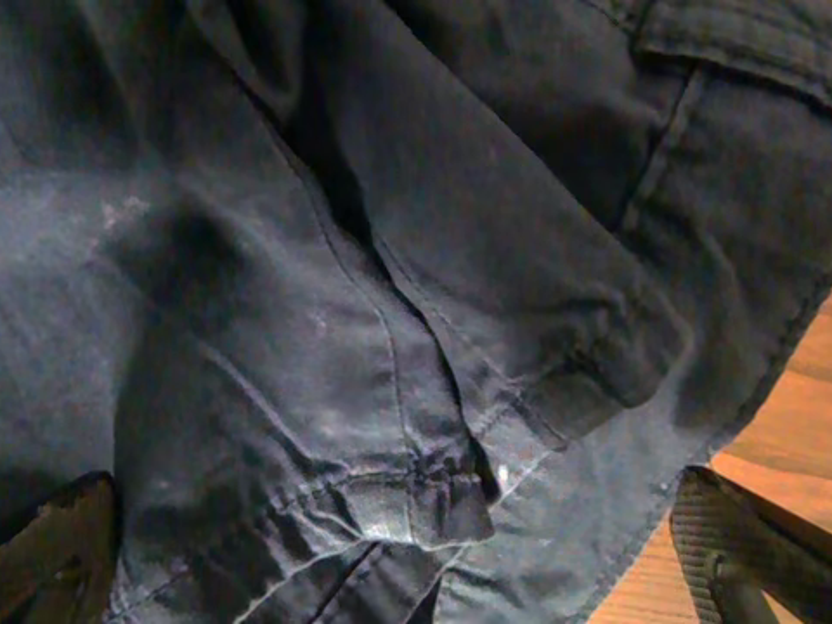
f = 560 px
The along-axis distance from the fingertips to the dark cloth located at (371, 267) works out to 1 inch.
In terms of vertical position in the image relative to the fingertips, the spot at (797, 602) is further down.
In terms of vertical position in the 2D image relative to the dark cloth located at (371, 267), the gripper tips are further down.
